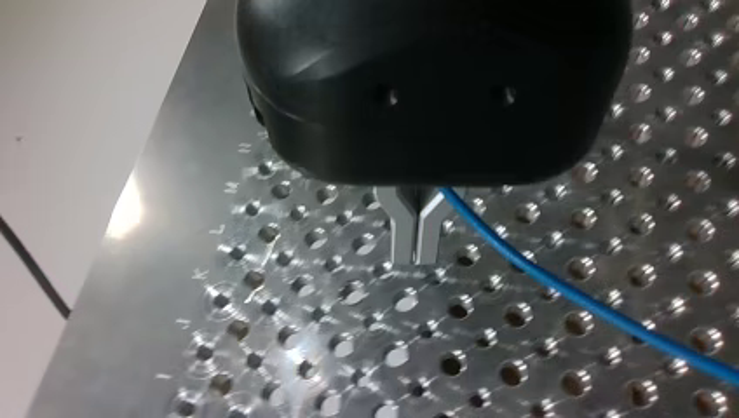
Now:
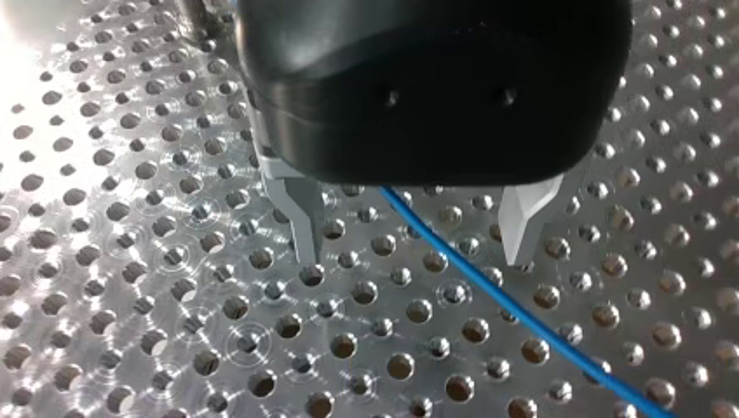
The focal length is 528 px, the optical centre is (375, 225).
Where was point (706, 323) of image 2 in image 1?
out of view
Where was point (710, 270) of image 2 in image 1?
out of view
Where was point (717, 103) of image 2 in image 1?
out of view
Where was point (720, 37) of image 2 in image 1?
out of view
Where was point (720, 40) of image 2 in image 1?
out of view
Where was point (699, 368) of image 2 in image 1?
out of view
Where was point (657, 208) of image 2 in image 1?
out of view
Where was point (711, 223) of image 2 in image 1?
out of view
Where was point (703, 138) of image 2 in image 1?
out of view
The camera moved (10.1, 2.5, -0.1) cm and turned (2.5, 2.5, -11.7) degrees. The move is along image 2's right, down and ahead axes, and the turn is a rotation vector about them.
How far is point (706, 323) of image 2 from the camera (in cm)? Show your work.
Match in image 1: out of view, so can't triangulate
Depth by eye ≈ 18.0 cm
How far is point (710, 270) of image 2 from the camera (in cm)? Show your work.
Match in image 1: out of view, so can't triangulate
Depth by eye ≈ 18.9 cm
